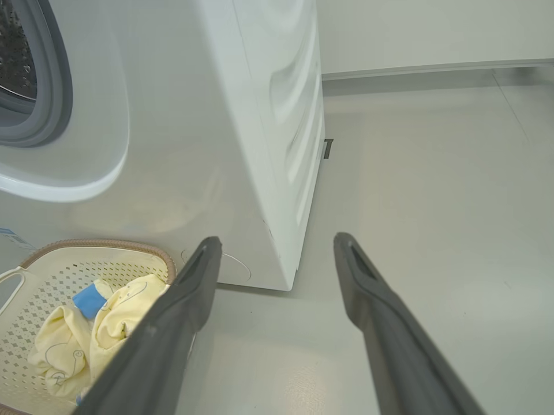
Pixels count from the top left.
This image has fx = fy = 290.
**Question:** How much distance lies between pixel (313, 101) and the machine at (255, 116), point to point?
**Answer:** 30.6 centimeters.

**Question:** Can you measure pixel (4, 161) to pixel (339, 140)?
**Answer:** 62.5 centimeters.

**Question:** Can you tell me whether the machine at (255, 116) or pixel (59, 321) is closer to the camera?
**Answer:** The machine at (255, 116).

**Question:** From where this photo was taken, how far away is pixel (270, 186)?
**Answer:** 30.9 centimeters.

